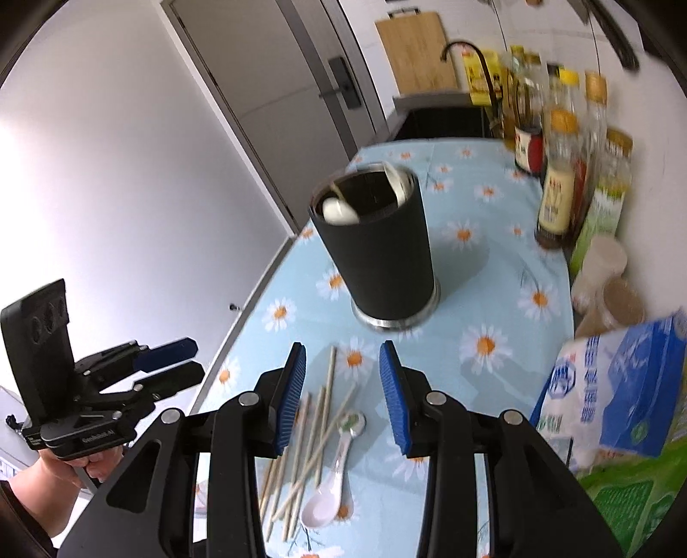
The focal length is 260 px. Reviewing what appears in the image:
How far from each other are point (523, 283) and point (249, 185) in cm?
172.7

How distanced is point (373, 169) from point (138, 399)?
29.1 centimetres

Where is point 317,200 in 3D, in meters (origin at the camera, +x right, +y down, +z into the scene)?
(-0.023, -0.084, 0.253)

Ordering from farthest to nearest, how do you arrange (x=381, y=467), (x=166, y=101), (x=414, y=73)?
1. (x=166, y=101)
2. (x=414, y=73)
3. (x=381, y=467)

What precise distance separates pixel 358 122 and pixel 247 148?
2.492 ft

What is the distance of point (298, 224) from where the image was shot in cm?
193.9

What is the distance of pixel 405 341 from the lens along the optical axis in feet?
0.986

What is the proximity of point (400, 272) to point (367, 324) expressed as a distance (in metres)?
0.104

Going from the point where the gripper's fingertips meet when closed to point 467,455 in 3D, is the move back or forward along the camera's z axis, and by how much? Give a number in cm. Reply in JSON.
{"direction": "back", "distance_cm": 7.6}

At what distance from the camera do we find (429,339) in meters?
0.290

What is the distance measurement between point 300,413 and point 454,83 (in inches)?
46.57

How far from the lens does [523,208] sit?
1.174 ft

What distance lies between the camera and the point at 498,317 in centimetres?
27.1

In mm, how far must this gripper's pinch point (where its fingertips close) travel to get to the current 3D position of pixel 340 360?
193

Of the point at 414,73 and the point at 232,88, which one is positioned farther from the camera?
the point at 232,88

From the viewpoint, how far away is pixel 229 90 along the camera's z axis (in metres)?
1.112

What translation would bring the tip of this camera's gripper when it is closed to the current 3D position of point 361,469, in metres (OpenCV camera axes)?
(0.020, 0.152, 0.092)

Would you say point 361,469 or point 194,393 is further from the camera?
point 194,393

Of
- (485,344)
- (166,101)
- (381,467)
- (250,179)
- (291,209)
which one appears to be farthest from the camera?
(291,209)

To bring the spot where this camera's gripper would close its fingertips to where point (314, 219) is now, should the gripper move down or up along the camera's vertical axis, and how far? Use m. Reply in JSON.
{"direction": "up", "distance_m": 0.094}

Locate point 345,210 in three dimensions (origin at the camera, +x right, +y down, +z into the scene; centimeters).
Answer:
(0.4, -6.2, 21.4)

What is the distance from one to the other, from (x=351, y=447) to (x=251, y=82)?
158.1 cm

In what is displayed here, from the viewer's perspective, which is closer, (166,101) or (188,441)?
(188,441)

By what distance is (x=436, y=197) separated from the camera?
0.448 meters

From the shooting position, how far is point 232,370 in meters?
0.360

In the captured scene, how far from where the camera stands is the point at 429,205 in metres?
0.442

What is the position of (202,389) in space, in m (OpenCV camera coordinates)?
(-0.873, 0.662, 1.405)
